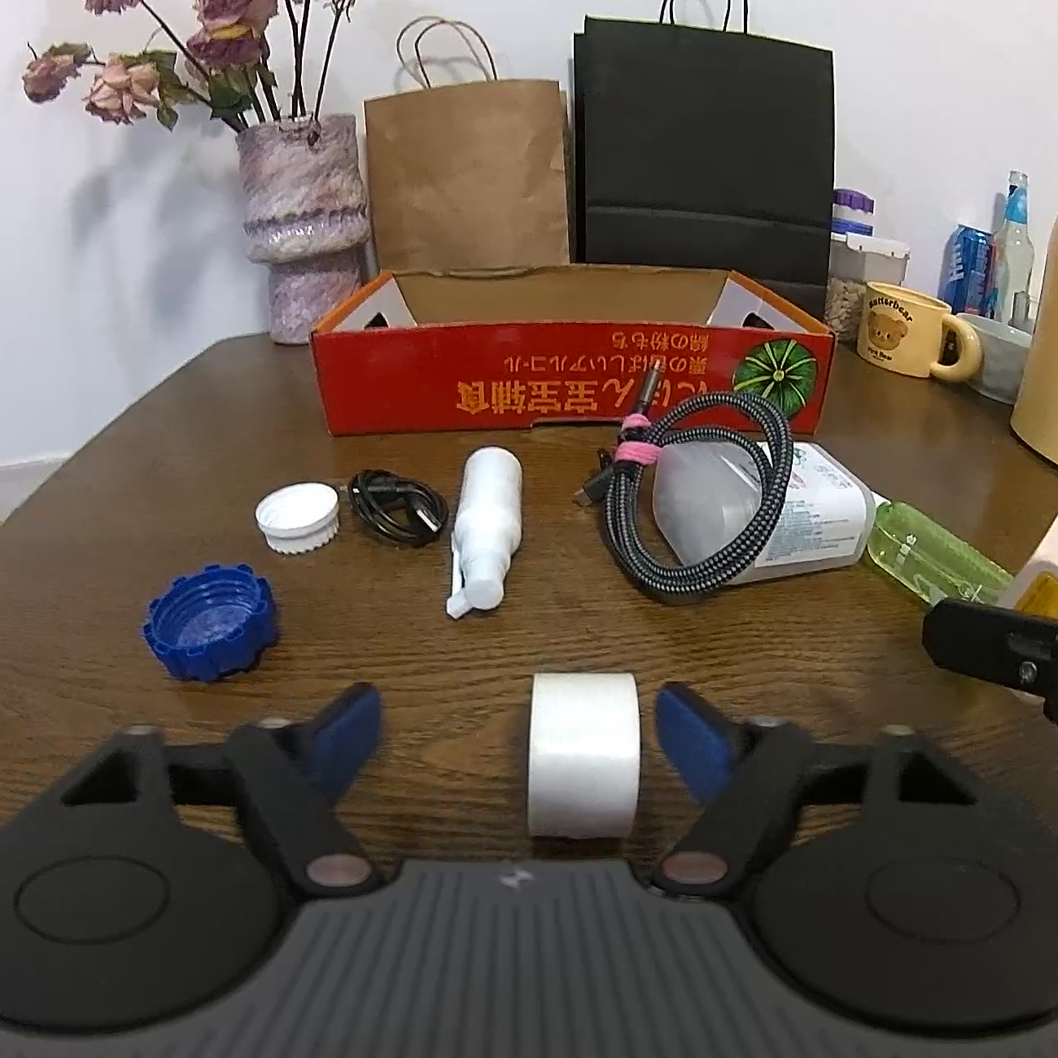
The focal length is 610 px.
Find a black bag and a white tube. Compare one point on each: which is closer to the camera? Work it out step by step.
Black bag: at (701, 133), depth ≈ 46.3 cm
White tube: at (583, 758), depth ≈ 13.4 cm
Compare the depths: 13.4 < 46.3
Closer to the camera: white tube
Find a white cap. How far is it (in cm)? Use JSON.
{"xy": [299, 516], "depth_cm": 27.5}
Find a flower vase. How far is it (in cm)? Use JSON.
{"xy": [308, 203], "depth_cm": 49.4}
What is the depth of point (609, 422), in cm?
38.4
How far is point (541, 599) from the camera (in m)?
0.247
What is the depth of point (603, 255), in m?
0.535
